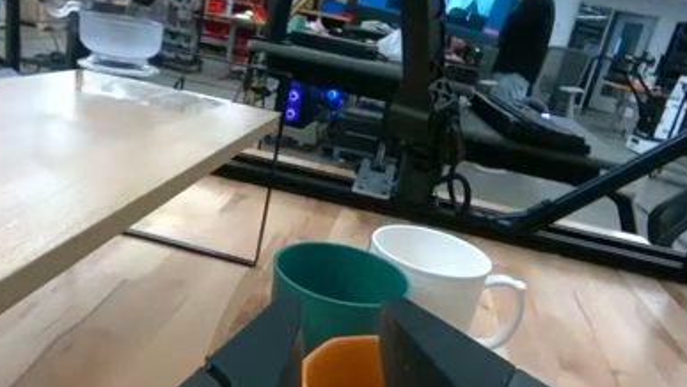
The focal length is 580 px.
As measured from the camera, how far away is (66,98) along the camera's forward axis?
405mm

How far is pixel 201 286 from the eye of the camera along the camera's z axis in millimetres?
459

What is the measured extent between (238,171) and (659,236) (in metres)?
0.579

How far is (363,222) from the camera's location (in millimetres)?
720

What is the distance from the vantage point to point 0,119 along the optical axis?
0.324 meters

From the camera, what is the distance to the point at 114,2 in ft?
1.469

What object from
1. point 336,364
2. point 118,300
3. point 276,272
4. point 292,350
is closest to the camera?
point 292,350

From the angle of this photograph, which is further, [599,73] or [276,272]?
[599,73]

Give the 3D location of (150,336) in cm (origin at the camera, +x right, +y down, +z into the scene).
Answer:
(-13.2, 9.8, 37.7)

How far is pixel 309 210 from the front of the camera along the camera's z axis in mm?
723

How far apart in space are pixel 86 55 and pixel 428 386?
0.476 m

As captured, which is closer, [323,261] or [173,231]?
[323,261]

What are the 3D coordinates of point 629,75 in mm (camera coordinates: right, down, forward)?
(1786, -737, 3820)

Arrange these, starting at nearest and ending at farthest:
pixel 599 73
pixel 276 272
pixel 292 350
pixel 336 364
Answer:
pixel 292 350 → pixel 336 364 → pixel 276 272 → pixel 599 73

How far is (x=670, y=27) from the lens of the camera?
3.951m

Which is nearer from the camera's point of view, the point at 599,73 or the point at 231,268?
the point at 231,268

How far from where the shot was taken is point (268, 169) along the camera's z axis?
2.558ft

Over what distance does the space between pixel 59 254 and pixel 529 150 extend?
1.057m

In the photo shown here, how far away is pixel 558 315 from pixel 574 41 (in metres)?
3.958

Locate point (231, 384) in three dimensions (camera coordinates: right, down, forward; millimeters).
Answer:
(-14, 23, 68)

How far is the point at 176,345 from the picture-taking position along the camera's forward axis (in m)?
0.376

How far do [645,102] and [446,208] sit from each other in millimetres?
3545

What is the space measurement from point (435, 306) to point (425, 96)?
37.0 centimetres
